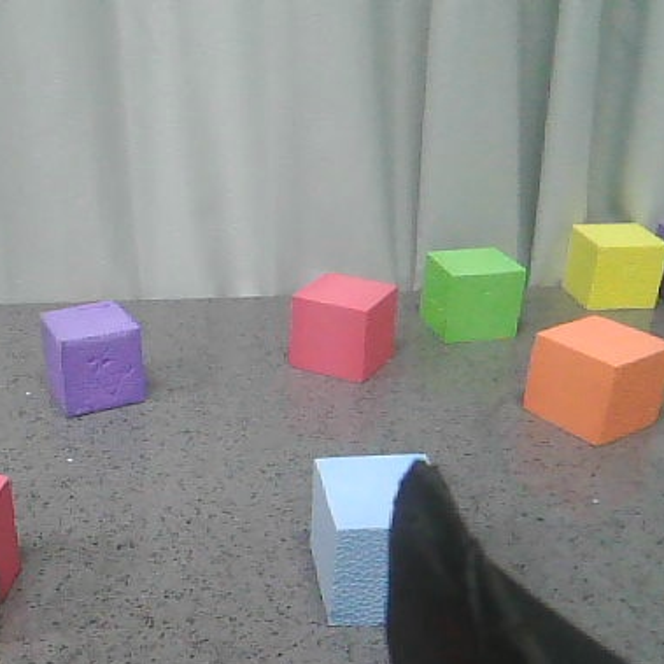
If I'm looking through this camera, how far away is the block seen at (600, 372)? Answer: 54.7 centimeters.
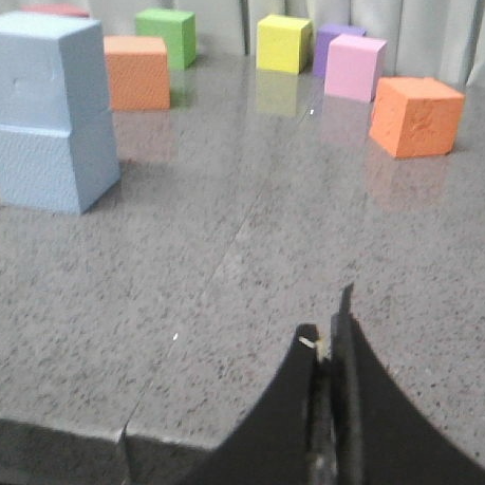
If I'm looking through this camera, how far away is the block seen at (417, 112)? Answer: 48.0 centimeters.
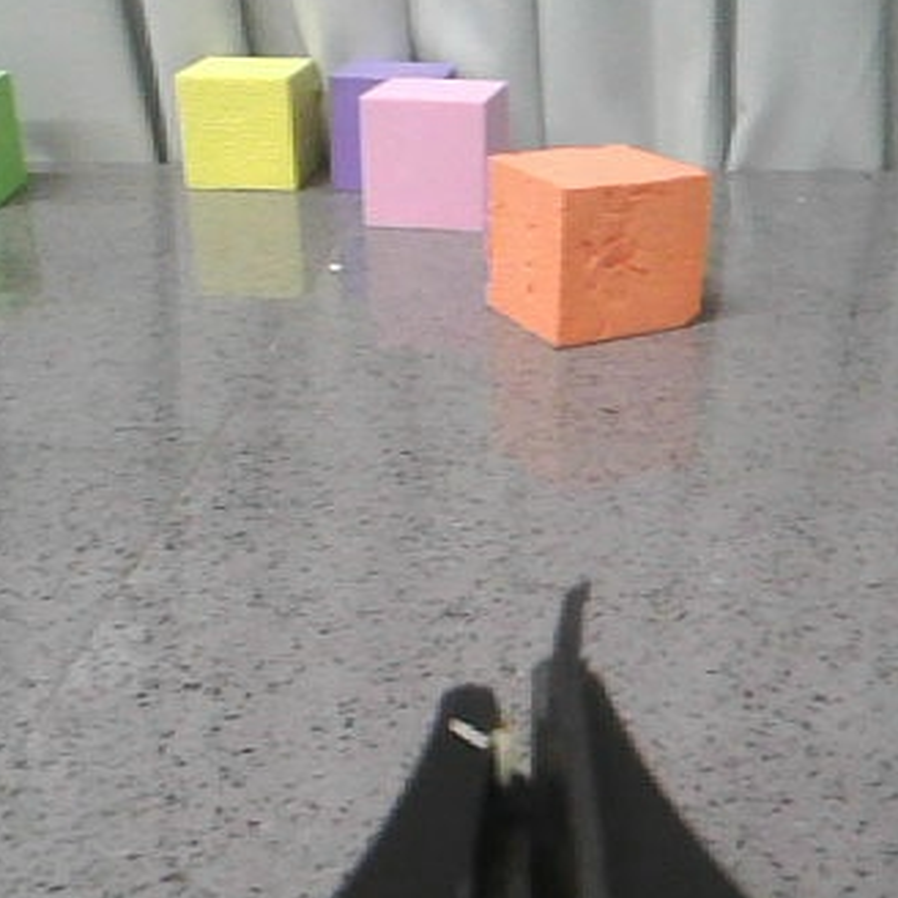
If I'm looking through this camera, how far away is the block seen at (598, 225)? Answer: 48.1 centimeters.
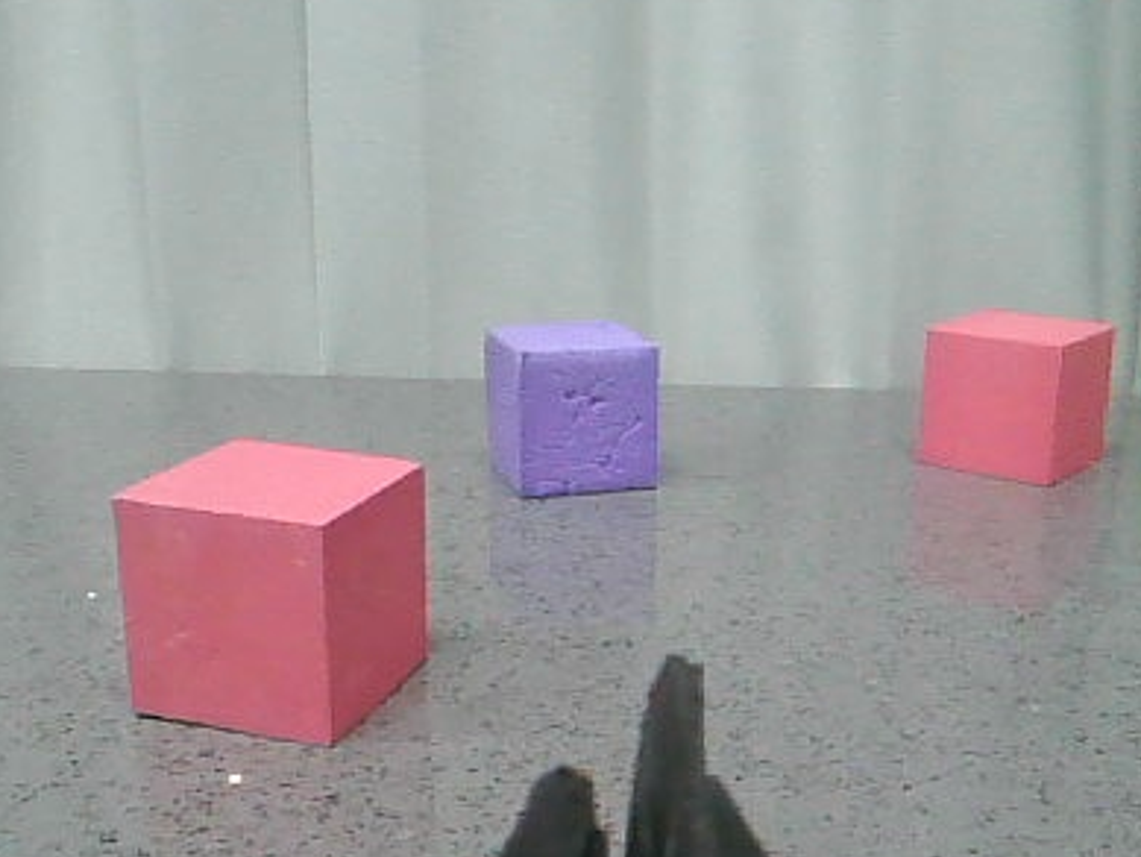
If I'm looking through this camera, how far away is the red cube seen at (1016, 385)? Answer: 60.3 centimeters.
